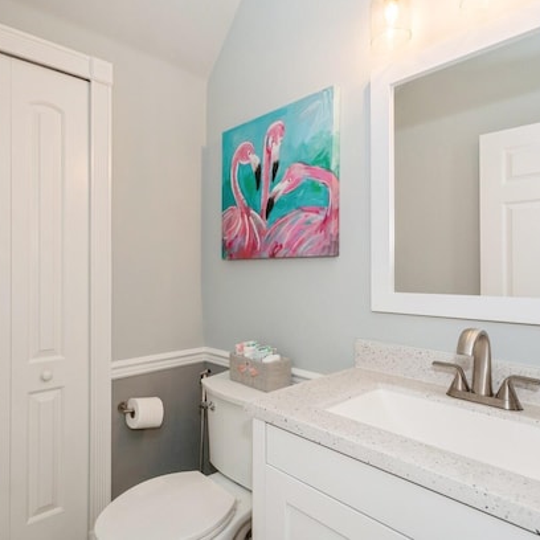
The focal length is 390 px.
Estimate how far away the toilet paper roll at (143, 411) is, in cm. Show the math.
Edge pixels: (123, 411), (164, 411)
Physical size: about 16.6 cm
Size in pixels = 164 - 123 = 41 px
Depth = focal length * physical size / size in pixels = 390 * 16.6 / 41 = 157.9 cm
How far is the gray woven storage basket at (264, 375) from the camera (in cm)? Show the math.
Edge pixels: (229, 371), (291, 375)
Physical size: about 22.6 cm
Size in pixels = sqrt((291 - 229)^2 + (375 - 371)^2) = 62 px
Depth = focal length * physical size / size in pixels = 390 * 22.6 / 62 = 142.2 cm
